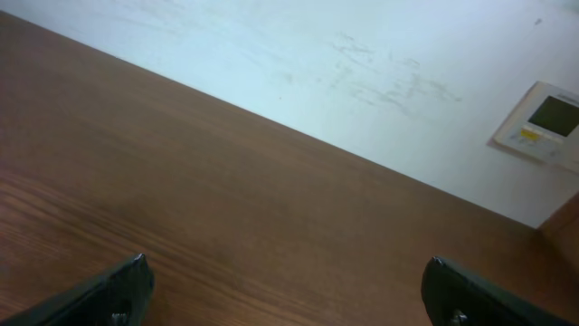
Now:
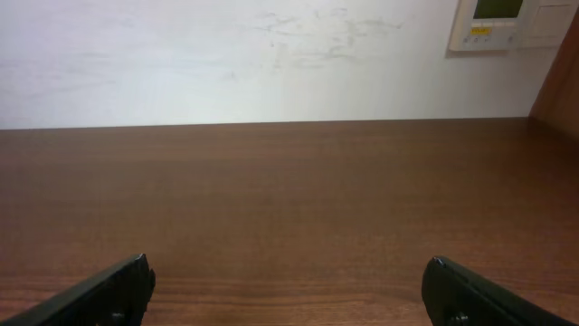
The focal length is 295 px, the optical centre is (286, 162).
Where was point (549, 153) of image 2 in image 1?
[547, 273]
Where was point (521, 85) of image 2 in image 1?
[542, 199]
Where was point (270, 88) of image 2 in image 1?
[317, 102]
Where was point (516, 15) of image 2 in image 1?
[566, 135]
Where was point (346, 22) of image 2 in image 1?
[412, 74]
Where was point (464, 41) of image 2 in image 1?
[511, 137]
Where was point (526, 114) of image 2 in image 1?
[536, 226]
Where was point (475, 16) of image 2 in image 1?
[530, 120]
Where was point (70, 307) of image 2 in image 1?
on the gripper
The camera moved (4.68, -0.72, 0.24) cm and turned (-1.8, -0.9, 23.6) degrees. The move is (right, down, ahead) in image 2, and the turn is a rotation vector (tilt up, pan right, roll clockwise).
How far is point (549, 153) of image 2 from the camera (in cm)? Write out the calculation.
Same point in image 1: (547, 273)
Lens distortion: small
Without the rotation = (547, 273) rotated by (1.8, 0.9, -23.6) degrees = (575, 149)
Parallax in x = 575 - 549 = 26 px
Pixels from centre = 575 - 286 = 289 px
Depth = (focal length × move right - pixels from centre × move ahead) / parallax = (295 × 4.68 - 289 × 0.24) / 26 = (1380.6 - 69.36) / 26 = 1311.24 / 26 = 50.4 cm
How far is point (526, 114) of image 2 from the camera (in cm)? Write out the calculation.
Same point in image 1: (536, 226)
Lens distortion: small
Without the rotation = (536, 226) rotated by (1.8, 0.9, -23.6) degrees = (547, 110)
Parallax in x = 547 - 526 = 21 px
Pixels from centre = 547 - 286 = 261 px
Depth = (focal length × move right - pixels from centre × move ahead) / parallax = (295 × 4.68 - 261 × 0.24) / 21 = (1380.6 - 62.64) / 21 = 1317.96 / 21 = 62.8 cm
